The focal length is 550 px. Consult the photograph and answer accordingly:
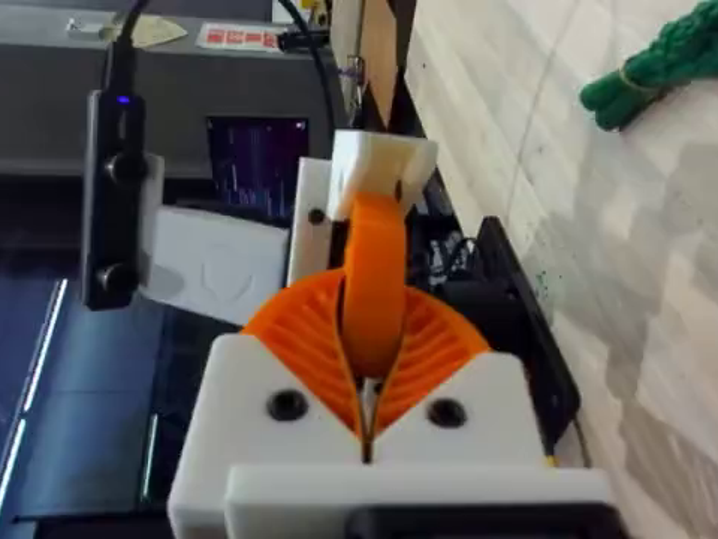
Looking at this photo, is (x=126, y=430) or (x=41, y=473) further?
(x=126, y=430)

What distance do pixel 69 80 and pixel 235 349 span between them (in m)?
3.21

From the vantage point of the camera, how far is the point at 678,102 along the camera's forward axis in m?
0.27

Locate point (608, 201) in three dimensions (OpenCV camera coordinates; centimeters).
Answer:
(15.0, -4.1, 33.3)

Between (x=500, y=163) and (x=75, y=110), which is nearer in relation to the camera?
(x=500, y=163)

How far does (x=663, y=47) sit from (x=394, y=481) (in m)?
0.23

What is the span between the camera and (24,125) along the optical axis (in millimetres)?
2978

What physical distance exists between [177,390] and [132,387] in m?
0.29

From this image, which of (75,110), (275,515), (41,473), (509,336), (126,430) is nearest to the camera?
(275,515)

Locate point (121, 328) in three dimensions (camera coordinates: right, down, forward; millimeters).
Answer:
(-1754, 437, 4031)

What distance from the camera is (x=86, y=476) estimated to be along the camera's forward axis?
3267 millimetres

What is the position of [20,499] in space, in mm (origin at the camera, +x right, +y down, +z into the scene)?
(-1935, 1313, 3114)

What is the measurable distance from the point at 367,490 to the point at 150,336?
13.914 feet

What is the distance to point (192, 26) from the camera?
3215 mm

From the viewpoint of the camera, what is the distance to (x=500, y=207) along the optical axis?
19.32 inches

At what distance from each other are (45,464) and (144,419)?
23.45 inches

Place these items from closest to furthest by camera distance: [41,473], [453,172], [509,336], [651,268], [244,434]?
1. [244,434]
2. [651,268]
3. [509,336]
4. [453,172]
5. [41,473]

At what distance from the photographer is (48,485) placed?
3194mm

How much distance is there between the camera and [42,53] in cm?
271.2

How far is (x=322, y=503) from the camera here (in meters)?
0.11

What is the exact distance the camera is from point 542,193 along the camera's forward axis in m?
0.41

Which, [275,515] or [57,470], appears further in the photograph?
[57,470]

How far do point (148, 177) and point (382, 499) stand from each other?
262 millimetres
